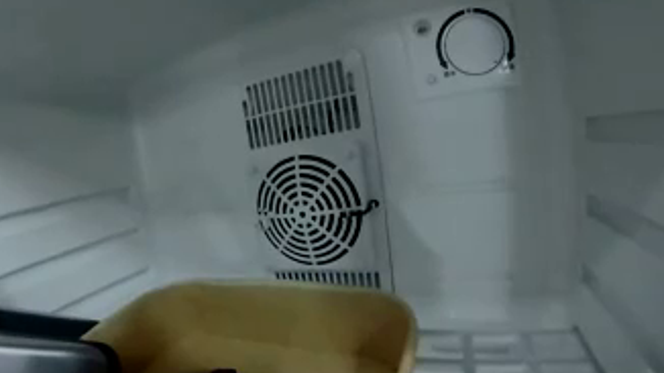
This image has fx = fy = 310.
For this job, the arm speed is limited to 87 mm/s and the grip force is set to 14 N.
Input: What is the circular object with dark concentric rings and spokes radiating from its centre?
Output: It is a round fan grille.
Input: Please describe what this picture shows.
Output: The picture shows a pale, enclosed interior resembling a refrigerator, with a vented panel and a round dial on the back wall, ridged side walls, and a yellowish container in the foreground beside a dark object at the lower left edge.
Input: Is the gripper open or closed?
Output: The photo does not show enough of the gripper to tell whether it is open or closed.
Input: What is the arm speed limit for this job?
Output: The arm speed limit is 87 mm/s.
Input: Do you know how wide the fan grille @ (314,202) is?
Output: ~79 millimetres
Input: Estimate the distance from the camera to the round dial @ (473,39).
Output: ~152 millimetres
